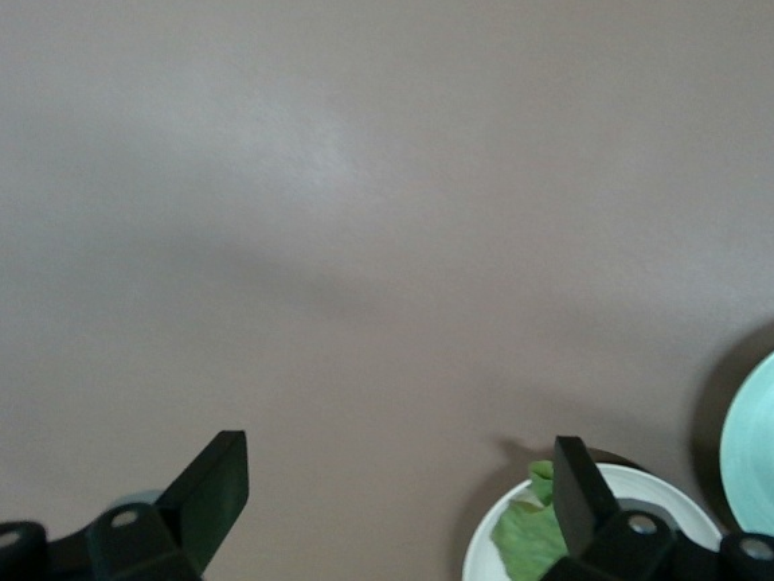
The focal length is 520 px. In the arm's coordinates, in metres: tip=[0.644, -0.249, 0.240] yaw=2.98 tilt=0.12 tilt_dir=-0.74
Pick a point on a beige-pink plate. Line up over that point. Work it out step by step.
Beige-pink plate: at (476, 557)
Spot straight below the gripper: (454, 336)
Error right in the image ≈ 0.014 m
Error up in the image ≈ -0.167 m
Image right, in the arm's axes = (cos(yaw), sin(yaw)) = (cos(2.98), sin(2.98)) = (-0.987, 0.161)
Image up, in the arm's axes = (-sin(yaw), cos(yaw)) = (-0.161, -0.987)
Move = error right * image right + error up * image up = 0.014 * (-0.987, 0.161) + (-0.167) * (-0.161, -0.987) = (0.013, 0.167) m
Target = tip + move = (0.644, -0.249) + (0.013, 0.167) = (0.657, -0.082) m
Distance to move = sqrt(0.013^2 + 0.167^2) = 0.168 m
Lined up before moving (within 0.02 m)? 0.168 >= 0.02, so no
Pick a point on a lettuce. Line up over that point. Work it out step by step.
Lettuce: at (527, 537)
Spot straight below the gripper: (454, 336)
Error right in the image ≈ 0.053 m
Error up in the image ≈ -0.149 m
Image right, in the arm's axes = (cos(yaw), sin(yaw)) = (cos(2.98), sin(2.98)) = (-0.987, 0.161)
Image up, in the arm's axes = (-sin(yaw), cos(yaw)) = (-0.161, -0.987)
Move = error right * image right + error up * image up = 0.053 * (-0.987, 0.161) + (-0.149) * (-0.161, -0.987) = (-0.028, 0.156) m
Target = tip + move = (0.644, -0.249) + (-0.028, 0.156) = (0.616, -0.093) m
Distance to move = sqrt((-0.028)^2 + 0.156^2) = 0.158 m
Lined up before moving (within 0.02 m)? 0.158 >= 0.02, so no
